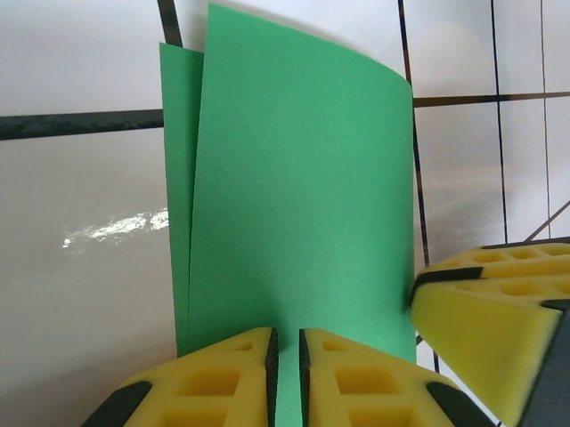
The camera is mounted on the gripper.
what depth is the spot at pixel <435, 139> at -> 15.8 cm
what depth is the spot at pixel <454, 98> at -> 17.0 cm
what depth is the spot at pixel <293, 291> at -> 9.6 cm
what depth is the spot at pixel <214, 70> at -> 8.0 cm
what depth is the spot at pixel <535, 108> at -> 25.5 cm
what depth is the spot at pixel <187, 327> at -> 8.3 cm
